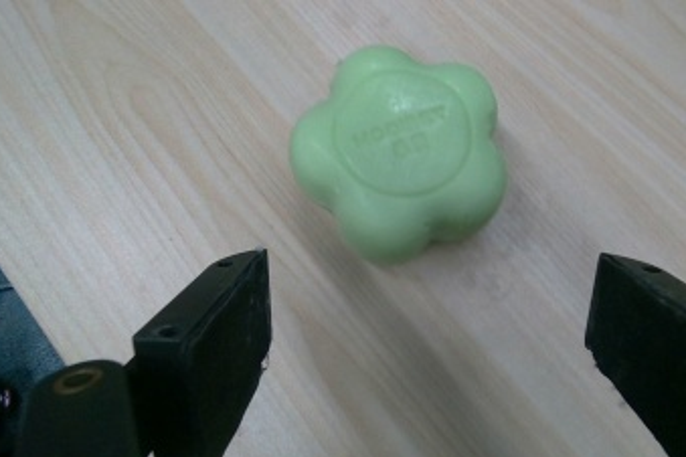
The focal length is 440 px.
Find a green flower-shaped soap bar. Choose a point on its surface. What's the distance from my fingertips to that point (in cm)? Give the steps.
Where the fingertips would meet: pixel (420, 268), depth ≈ 11.2 cm
Green flower-shaped soap bar: pixel (397, 160), depth ≈ 12.2 cm
Forward = object depth − fingertip depth = 12.2 − 11.2 = 1.0 cm
Right of the fingertips ≈ -0.6 cm
Down from the fingertips ≈ -2.9 cm
Total distance = √(forward² + right² + down²) = √(1.0² + (-0.6)² + (-2.9)²) = 3.1 cm
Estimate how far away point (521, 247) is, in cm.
15.4
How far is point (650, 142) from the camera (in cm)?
16.4
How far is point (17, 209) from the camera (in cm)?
15.2
